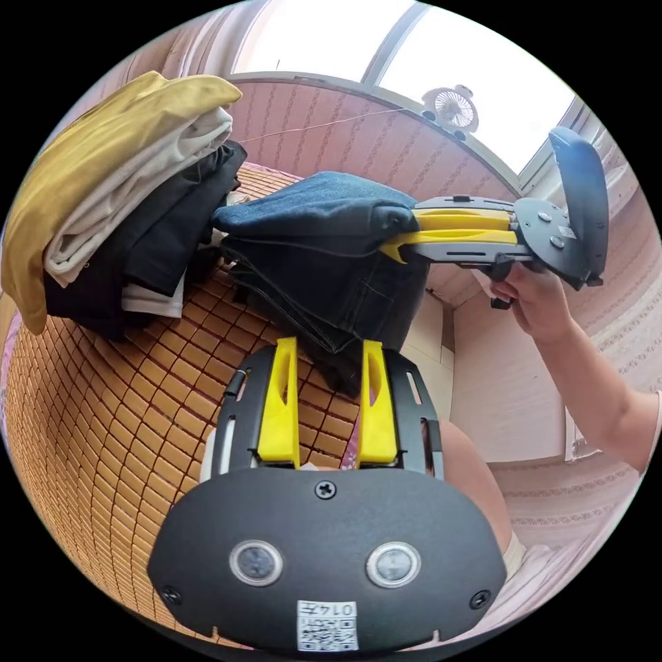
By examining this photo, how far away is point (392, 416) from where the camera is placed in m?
0.074

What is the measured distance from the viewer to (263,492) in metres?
0.042

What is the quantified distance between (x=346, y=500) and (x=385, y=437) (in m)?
0.029

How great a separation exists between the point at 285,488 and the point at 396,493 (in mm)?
32

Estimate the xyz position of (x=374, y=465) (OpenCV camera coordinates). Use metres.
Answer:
(0.014, 0.046, 0.060)

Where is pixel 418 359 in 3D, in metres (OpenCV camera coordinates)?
(0.493, 0.133, 1.073)

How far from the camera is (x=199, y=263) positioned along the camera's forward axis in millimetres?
238

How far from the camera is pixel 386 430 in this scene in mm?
68

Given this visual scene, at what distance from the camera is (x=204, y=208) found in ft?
0.615

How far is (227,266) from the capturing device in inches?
10.83

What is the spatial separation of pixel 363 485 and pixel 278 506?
0.025m

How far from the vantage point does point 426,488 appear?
4.3 cm

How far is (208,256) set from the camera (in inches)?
9.68

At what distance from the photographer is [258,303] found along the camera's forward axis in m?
0.258

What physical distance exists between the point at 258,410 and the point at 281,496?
0.122 ft

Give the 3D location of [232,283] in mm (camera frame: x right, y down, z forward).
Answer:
(-158, -82, 266)

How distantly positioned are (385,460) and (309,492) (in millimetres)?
29
